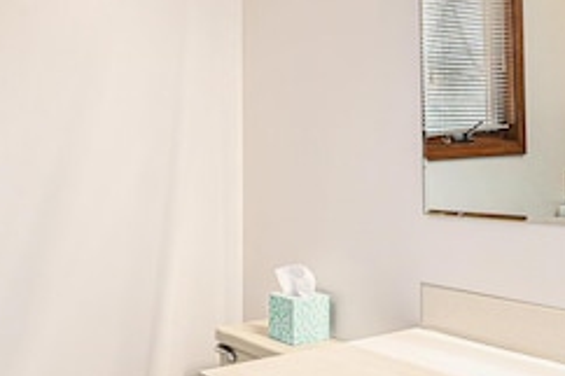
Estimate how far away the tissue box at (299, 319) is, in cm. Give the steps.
Opposite edges: (267, 319), (331, 319)
Physical size ≈ 17.1 cm
Apparent size = 331 − 267 = 64 px
Focal length ≈ 740 px
Depth = focal length × physical size / apparent size = 740 × 17.1 / 64 = 197.7 cm
